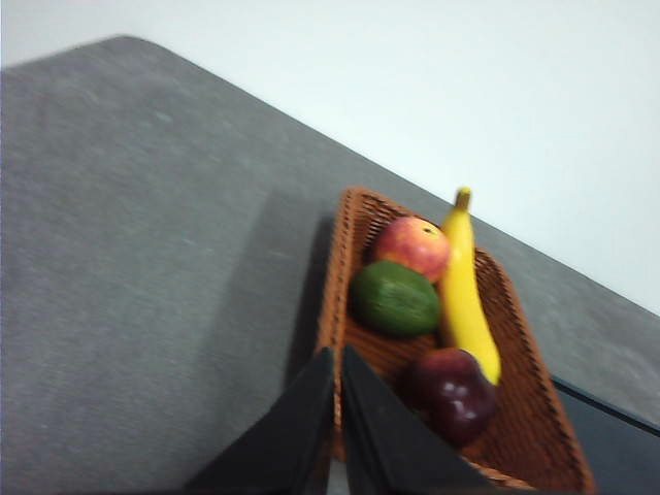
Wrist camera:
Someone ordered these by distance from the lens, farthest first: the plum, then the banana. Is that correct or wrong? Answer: wrong
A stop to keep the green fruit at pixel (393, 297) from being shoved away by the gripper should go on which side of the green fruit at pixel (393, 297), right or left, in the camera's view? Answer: right
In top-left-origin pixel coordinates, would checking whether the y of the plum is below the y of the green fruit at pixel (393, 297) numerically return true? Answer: no
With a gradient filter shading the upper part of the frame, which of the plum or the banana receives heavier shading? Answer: the banana
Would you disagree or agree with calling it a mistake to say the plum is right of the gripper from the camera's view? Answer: disagree
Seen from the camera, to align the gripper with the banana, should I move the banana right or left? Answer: left
